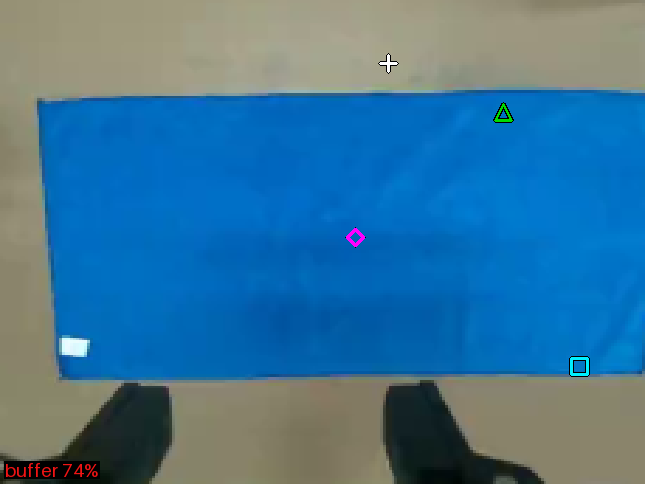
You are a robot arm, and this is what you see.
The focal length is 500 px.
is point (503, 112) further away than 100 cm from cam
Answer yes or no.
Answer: no
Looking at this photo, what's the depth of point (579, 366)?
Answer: about 63.5 cm
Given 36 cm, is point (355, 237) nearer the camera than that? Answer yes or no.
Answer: no
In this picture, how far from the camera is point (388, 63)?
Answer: about 56.2 cm
